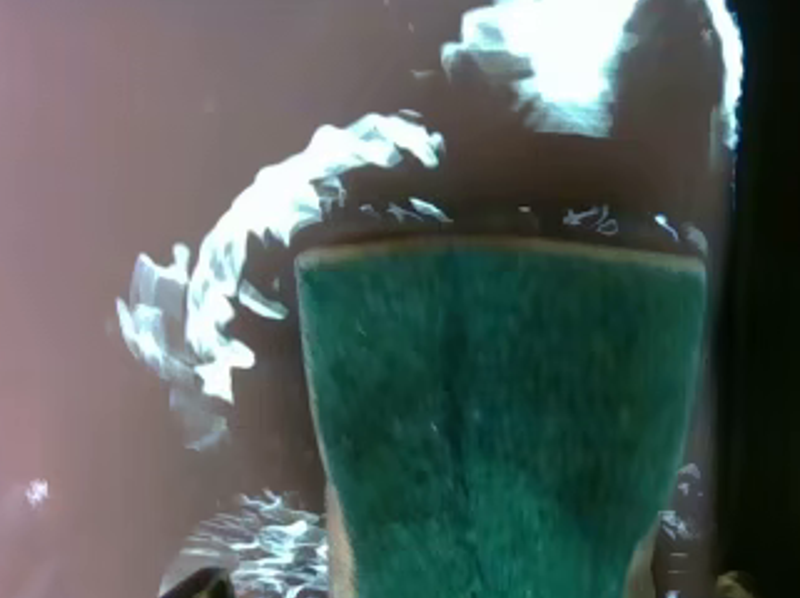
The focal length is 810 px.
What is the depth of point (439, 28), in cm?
12.1
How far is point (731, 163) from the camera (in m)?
0.123
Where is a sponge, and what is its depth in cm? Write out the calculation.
Position in the image: (504, 347)
Opposite edges: (332, 504), (661, 504)
Size in the image = 661 - 332 = 329 px
Physical size ≈ 4.2 cm
Distance = focal length × physical size / size in the image = 810 × 4.2 / 329 = 10.3 cm
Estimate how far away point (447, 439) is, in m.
0.098
